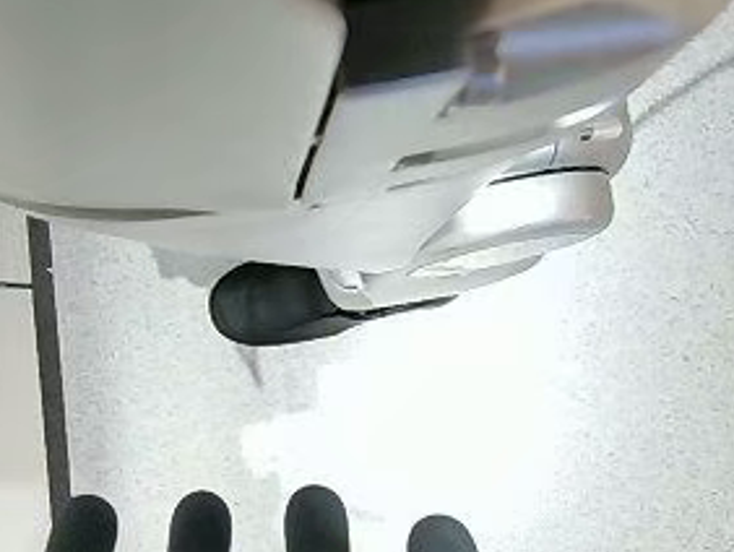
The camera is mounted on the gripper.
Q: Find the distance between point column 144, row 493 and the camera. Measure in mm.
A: Point column 144, row 493 sits about 576mm away.
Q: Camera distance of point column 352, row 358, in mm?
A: Approximately 612mm.
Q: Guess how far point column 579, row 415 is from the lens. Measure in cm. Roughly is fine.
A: About 63cm from the camera.
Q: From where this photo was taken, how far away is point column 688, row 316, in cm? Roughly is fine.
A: Around 64cm.
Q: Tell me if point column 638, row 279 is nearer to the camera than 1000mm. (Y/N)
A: Y
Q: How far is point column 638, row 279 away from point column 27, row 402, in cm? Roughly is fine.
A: Straight line: 44cm.
